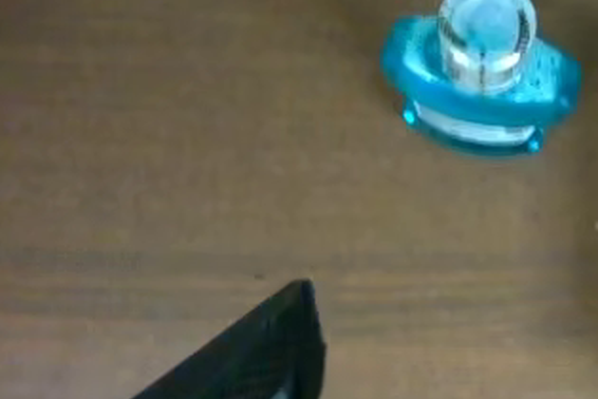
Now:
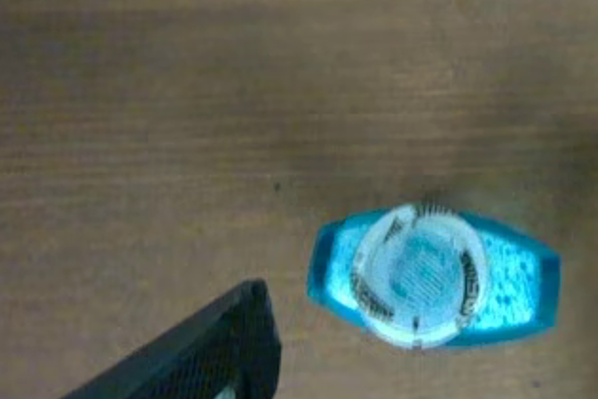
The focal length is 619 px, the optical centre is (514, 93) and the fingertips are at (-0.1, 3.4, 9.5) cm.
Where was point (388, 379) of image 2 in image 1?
[411, 197]
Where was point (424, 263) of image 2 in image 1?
[490, 15]
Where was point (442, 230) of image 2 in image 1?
out of view
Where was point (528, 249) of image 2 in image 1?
[557, 52]
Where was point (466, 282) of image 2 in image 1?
[520, 31]
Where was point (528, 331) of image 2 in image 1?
[551, 112]
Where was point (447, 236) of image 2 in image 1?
out of view
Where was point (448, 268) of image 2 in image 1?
[508, 21]
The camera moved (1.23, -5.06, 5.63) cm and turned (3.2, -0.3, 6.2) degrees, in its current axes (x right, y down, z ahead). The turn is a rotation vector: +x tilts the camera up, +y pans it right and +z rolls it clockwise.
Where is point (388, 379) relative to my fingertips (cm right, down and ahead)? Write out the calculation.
Match in image 1: (411, 197)
Lens distortion: small
Corrected for the turn = (411, 197) rotated by (-3.2, 0.3, -6.2) degrees = (427, 243)
Shift in y = 243 - 379 = -136 px
Pixels from centre = 243 - 93 = 150 px
Depth = (focal length * move down - pixels from centre * move ahead) / shift = (619 * (-5.06) - 150 * 5.63) / (-136) = (-3132.14 - 844.5) / (-136) = -3976.64 / (-136) = 29.2 cm
Right of the camera = (x - centre x) * depth / focal length = (388 - 514) * 29.2 / 619 = -5.9 cm
Down from the camera = (y - centre y) * depth / focal length = (379 - 93) * 29.2 / 619 = 13.5 cm
Offset = (right, down, depth) - fingertips = (-5.9, 13.5, 29.2) - (-0.1, 3.4, 9.5) = (-5.8, 10.1, 19.7) cm
Between the fingers? no
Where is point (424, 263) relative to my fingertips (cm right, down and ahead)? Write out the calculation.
Match in image 1: (490, 15)
Lens distortion: small
Corrected for the turn = (490, 15) rotated by (-3.2, 0.3, -6.2) degrees = (487, 53)
Shift in y = 53 - 263 = -210 px
Pixels from centre = 53 - 93 = -40 px
Depth = (focal length * move down - pixels from centre * move ahead) / shift = (619 * (-5.06) - (-40) * 5.63) / (-210) = (-3132.14 - (-225.2)) / (-210) = -2906.94 / (-210) = 13.8 cm
Right of the camera = (x - centre x) * depth / focal length = (424 - 514) * 13.8 / 619 = -2.0 cm
Down from the camera = (y - centre y) * depth / focal length = (263 - 93) * 13.8 / 619 = 3.8 cm
Offset = (right, down, depth) - fingertips = (-2.0, 3.8, 13.8) - (-0.1, 3.4, 9.5) = (-1.9, 0.4, 4.3) cm
Between the fingers? no
